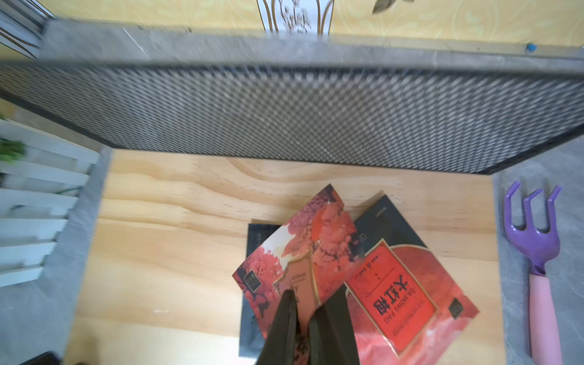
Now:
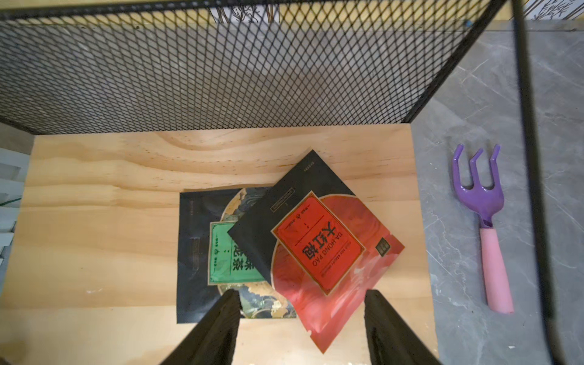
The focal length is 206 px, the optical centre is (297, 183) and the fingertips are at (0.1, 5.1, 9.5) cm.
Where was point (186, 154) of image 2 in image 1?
[255, 184]
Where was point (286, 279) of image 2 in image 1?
[355, 333]
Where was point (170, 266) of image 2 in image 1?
[235, 297]
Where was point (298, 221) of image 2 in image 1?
[369, 271]
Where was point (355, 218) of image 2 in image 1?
[427, 273]
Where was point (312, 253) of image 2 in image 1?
[384, 309]
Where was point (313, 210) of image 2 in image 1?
[384, 259]
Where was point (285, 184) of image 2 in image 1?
[356, 228]
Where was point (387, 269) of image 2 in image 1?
[459, 333]
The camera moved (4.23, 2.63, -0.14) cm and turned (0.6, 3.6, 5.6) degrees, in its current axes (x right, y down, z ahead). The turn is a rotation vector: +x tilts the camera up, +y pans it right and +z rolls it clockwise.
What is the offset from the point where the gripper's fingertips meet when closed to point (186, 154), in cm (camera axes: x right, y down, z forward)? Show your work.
Match in image 1: (255, 184)
Lens distortion: small
Without the rotation = (255, 184) rotated by (-0.6, -3.6, -5.6) degrees = (242, 191)
Parallax in x = 242 - 186 = 56 px
Pixels from centre = 242 - 297 = -55 px
Depth = (focal length * move right - pixels from centre * move ahead) / parallax = (206 * 4.23 - (-55) * (-0.14)) / 56 = (871.38 - 7.7) / 56 = 863.68 / 56 = 15.4 cm
Right of the camera ~ -8.4 cm
Down from the camera ~ -2.0 cm
From the fingertips = (right, down, depth) - fingertips = (-8.4, -2.0, 15.4) - (0.1, 5.1, 9.5) = (-8.5, -7.1, 5.9) cm
Between the fingers? no
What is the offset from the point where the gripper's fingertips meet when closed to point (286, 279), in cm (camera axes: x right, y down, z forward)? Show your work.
Match in image 1: (355, 333)
Lens distortion: small
Without the rotation = (355, 333) rotated by (-0.6, -3.6, -5.6) degrees = (356, 328)
Parallax in x = 356 - 286 = 70 px
Pixels from centre = 356 - 297 = 59 px
Depth = (focal length * move right - pixels from centre * move ahead) / parallax = (206 * 4.23 - 59 * (-0.14)) / 70 = (871.38 - (-8.26)) / 70 = 879.64 / 70 = 12.6 cm
Right of the camera ~ -0.7 cm
Down from the camera ~ 5.5 cm
From the fingertips = (right, down, depth) - fingertips = (-0.7, 5.5, 12.6) - (0.1, 5.1, 9.5) = (-0.8, 0.4, 3.1) cm
Between the fingers? no
